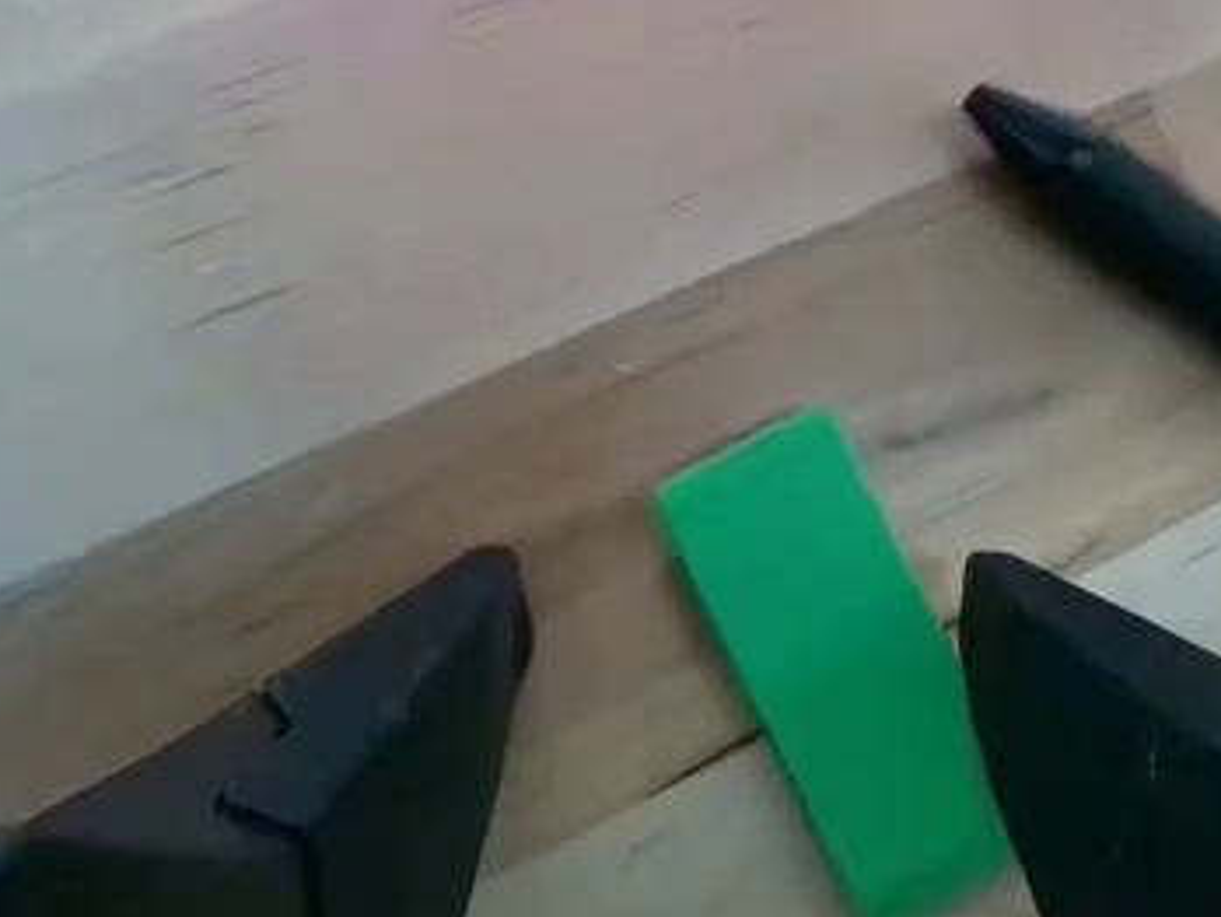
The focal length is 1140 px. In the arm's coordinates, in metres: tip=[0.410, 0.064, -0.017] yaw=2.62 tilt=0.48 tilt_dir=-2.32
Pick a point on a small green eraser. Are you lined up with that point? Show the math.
Small green eraser: at (802, 589)
Spot straight below the gripper: (756, 610)
Error right in the picture ~ 0.003 m
Error up in the picture ~ 0.002 m
Picture right, in the arm's axes = (cos(yaw), sin(yaw)) = (cos(2.62), sin(2.62)) = (-0.867, 0.498)
Picture up, in the arm's axes = (-sin(yaw), cos(yaw)) = (-0.498, -0.867)
Move = error right * picture right + error up * picture up = 0.003 * (-0.867, 0.498) + 0.002 * (-0.498, -0.867) = (-0.004, 0.000) m
Goal = tip + move = (0.410, 0.064) + (-0.004, 0.000) = (0.406, 0.064) m
Length of the move = sqrt((-0.004)**2 + 0.000**2) = 0.004 m
Lined up (within 0.02 m)? 0.004 < 0.02, so yes
